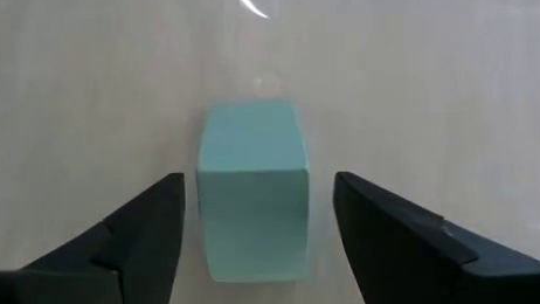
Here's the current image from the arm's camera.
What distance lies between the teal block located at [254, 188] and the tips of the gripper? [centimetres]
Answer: 0.9 cm.
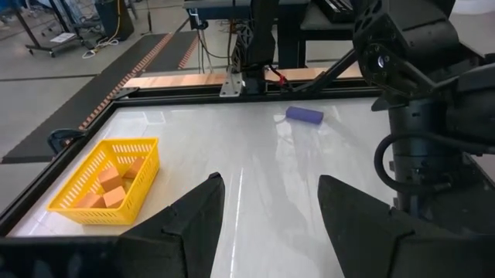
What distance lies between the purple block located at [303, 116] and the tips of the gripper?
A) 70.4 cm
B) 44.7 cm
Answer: B) 44.7 cm
